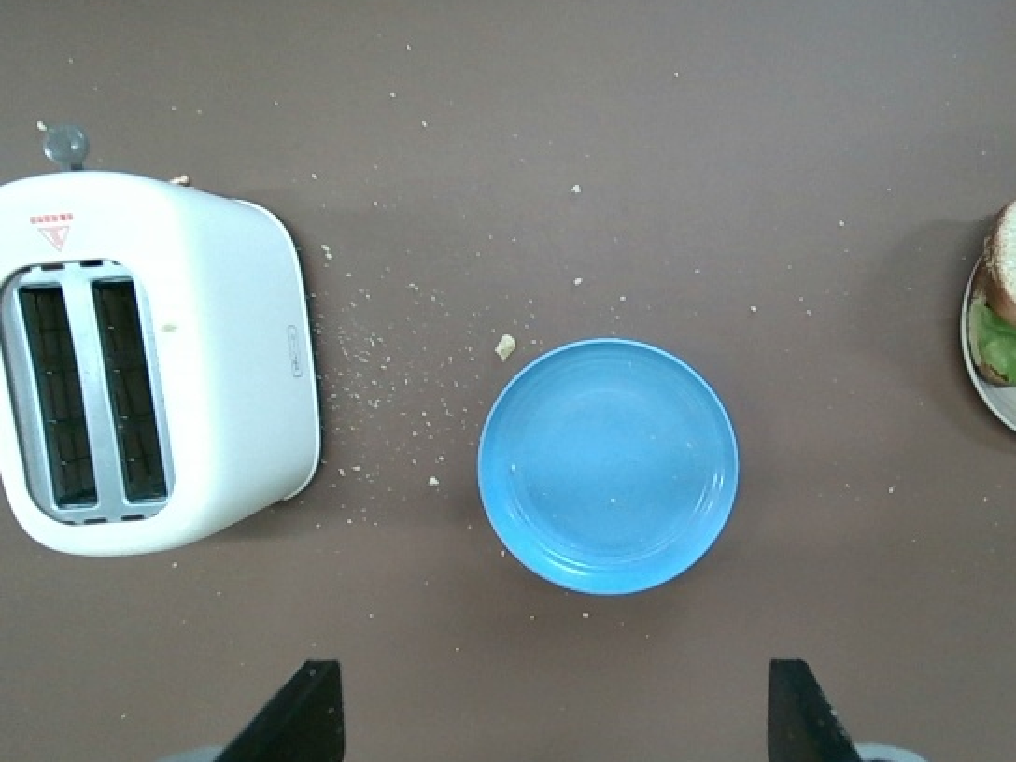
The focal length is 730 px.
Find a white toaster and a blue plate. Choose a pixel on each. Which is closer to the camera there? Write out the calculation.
White toaster: at (159, 408), depth ≈ 40.9 cm
Blue plate: at (607, 460), depth ≈ 56.9 cm
Comparison: 40.9 < 56.9
Closer: white toaster
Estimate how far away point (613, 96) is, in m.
0.541
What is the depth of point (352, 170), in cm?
55.0
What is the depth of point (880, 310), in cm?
55.9
